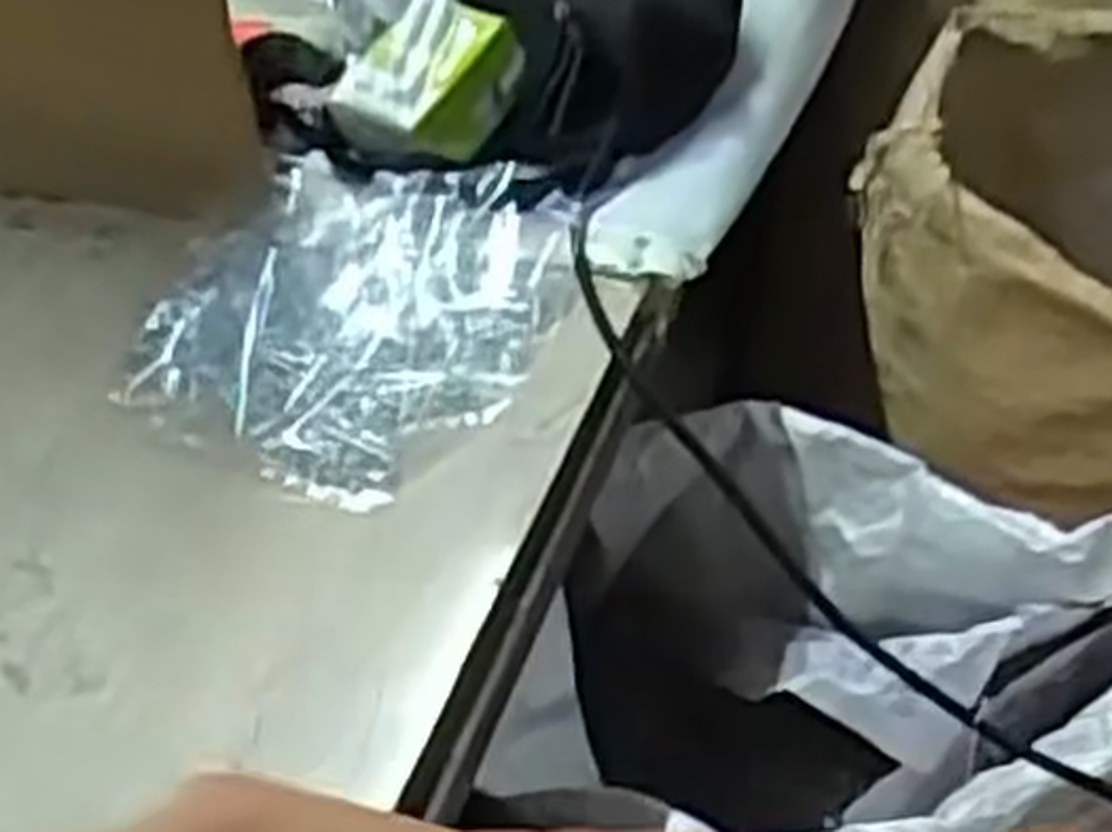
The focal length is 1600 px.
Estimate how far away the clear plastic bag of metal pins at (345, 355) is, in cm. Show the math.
Opposite edges: (509, 170), (303, 497)
Physical size ≈ 14.7 cm
Size in pixels = √((509 − 303)² + (497 − 170)²) = 386 px
Depth = focal length × physical size / size in pixels = 1600 × 14.7 / 386 = 60.9 cm
